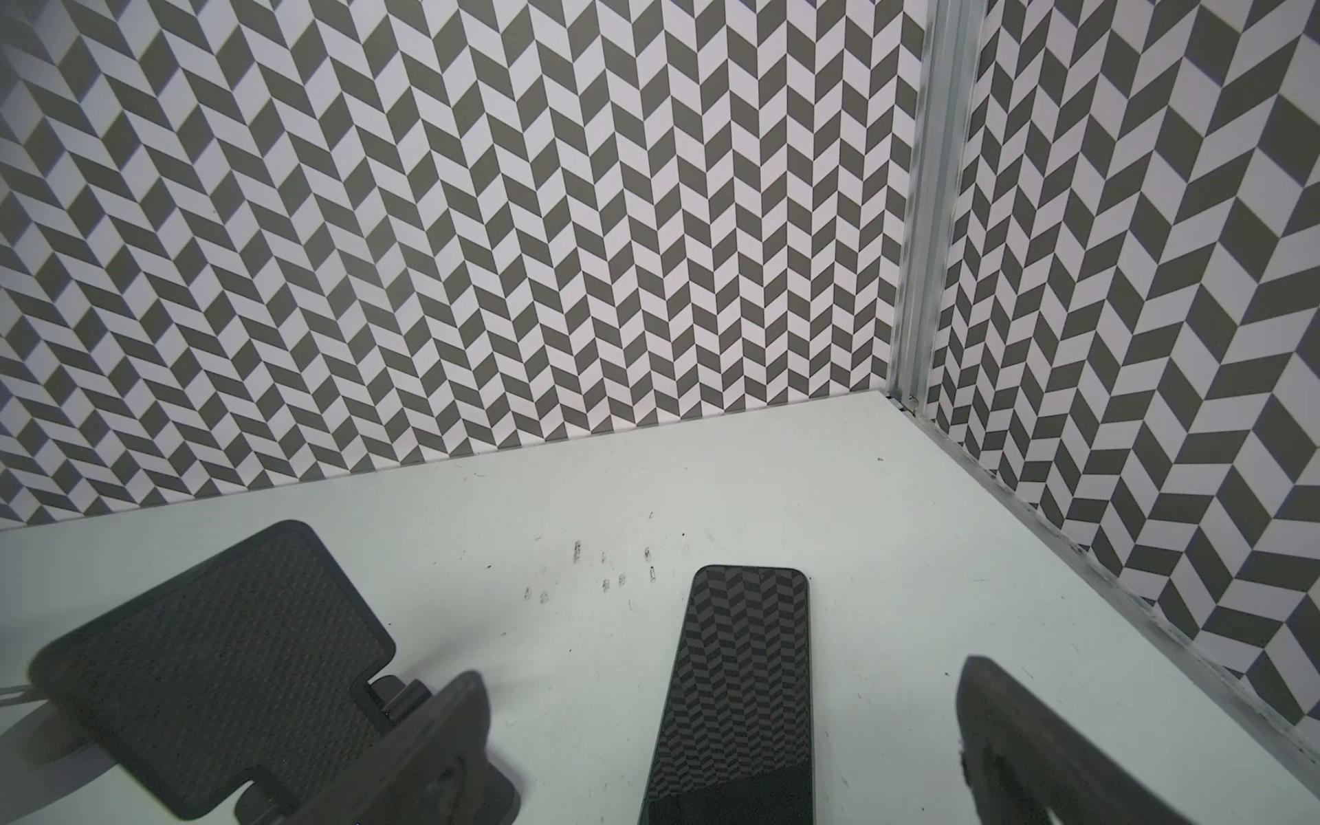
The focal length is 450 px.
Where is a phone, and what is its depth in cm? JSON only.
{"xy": [731, 763], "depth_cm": 20.1}
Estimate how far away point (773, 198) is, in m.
0.423
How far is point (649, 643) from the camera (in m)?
0.261
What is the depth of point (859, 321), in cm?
49.0
